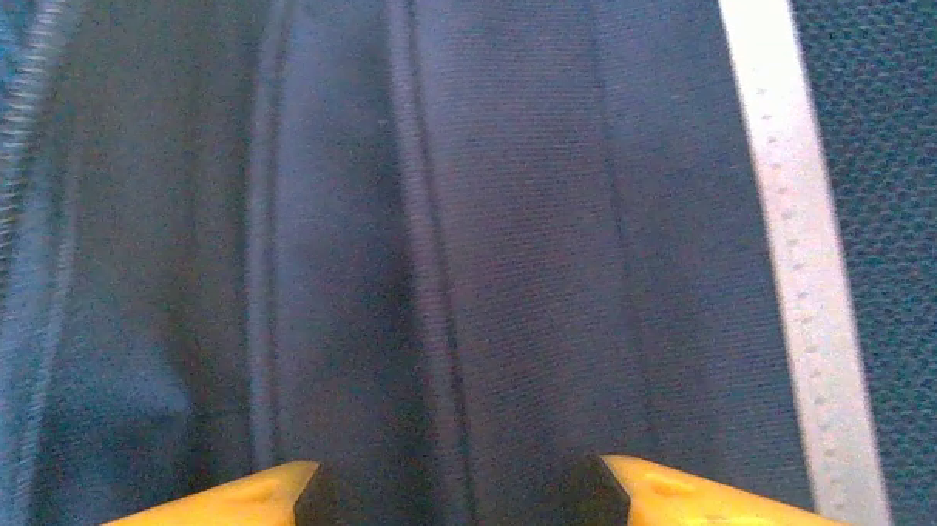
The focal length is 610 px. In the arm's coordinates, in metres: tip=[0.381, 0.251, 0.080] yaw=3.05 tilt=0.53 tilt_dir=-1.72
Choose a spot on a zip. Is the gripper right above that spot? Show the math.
Zip: pixel (54, 25)
Going straight down, the gripper lands at: (460, 492)
Error right in the image ≈ -0.062 m
Error up in the image ≈ 0.074 m
Image right, in the arm's axes = (cos(yaw), sin(yaw)) = (cos(3.05), sin(3.05)) = (-0.996, 0.091)
Image up, in the arm's axes = (-sin(yaw), cos(yaw)) = (-0.091, -0.996)
Move = error right × image right + error up × image up = -0.062 × (-0.996, 0.091) + 0.074 × (-0.091, -0.996) = (0.055, -0.079) m
Target = tip + move = (0.381, 0.251) + (0.055, -0.079) = (0.436, 0.172) m
Distance to move = √(0.055² + (-0.079)²) = 0.096 m
Lined up (within 0.02 m)? 0.096 ≥ 0.02, so no
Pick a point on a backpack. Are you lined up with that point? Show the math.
Backpack: pixel (428, 195)
Going straight down, the gripper lands at: (460, 492)
Error right in the image ≈ -0.004 m
Error up in the image ≈ 0.045 m
Image right, in the arm's axes = (cos(yaw), sin(yaw)) = (cos(3.05), sin(3.05)) = (-0.996, 0.091)
Image up, in the arm's axes = (-sin(yaw), cos(yaw)) = (-0.091, -0.996)
Move = error right × image right + error up × image up = -0.004 × (-0.996, 0.091) + 0.045 × (-0.091, -0.996) = (0.000, -0.045) m
Target = tip + move = (0.381, 0.251) + (0.000, -0.045) = (0.381, 0.206) m
Distance to move = √(0.000² + (-0.045)²) = 0.045 m
Lined up (within 0.02 m)? 0.045 ≥ 0.02, so no
